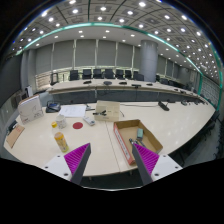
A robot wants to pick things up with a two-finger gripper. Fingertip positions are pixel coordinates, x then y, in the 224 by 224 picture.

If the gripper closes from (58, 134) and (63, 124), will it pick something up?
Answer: No

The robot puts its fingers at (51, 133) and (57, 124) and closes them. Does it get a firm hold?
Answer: Yes

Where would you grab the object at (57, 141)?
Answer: [[50, 132], [60, 126]]

